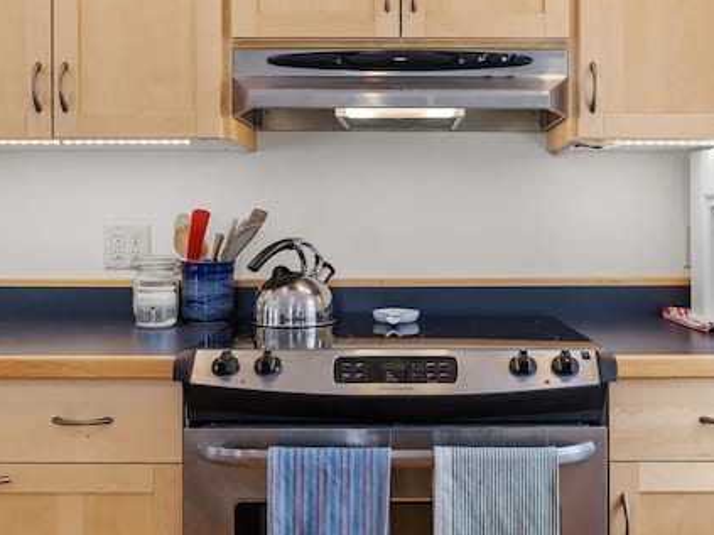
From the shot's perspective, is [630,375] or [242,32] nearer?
[630,375]

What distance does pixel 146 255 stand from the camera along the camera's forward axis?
85.2 inches

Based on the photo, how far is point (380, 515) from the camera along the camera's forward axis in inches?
57.7

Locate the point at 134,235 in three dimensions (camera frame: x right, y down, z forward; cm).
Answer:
(-60, -9, 217)

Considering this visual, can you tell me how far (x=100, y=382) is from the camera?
5.14 feet

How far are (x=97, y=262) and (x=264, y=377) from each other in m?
0.88

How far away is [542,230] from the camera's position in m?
2.12

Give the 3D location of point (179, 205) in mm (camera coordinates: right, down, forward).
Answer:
(-475, -169, 2165)

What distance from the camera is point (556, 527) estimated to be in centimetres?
145

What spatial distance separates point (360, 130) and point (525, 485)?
107 centimetres

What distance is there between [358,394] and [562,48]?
91 centimetres

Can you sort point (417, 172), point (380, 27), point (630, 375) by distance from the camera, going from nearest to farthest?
point (630, 375)
point (380, 27)
point (417, 172)

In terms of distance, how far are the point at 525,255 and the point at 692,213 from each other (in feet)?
1.43

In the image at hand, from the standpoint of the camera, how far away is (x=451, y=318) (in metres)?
2.07

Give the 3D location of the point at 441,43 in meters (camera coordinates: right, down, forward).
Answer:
(0.19, -0.51, 1.77)

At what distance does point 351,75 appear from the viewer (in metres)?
1.79

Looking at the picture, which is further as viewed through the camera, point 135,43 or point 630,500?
point 135,43

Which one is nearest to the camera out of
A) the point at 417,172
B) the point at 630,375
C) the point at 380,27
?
the point at 630,375

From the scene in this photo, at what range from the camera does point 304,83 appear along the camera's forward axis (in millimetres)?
1790

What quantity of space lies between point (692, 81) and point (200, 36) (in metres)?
1.11

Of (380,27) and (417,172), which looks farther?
(417,172)

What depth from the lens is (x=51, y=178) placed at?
2188 mm

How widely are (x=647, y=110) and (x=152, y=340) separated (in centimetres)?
120
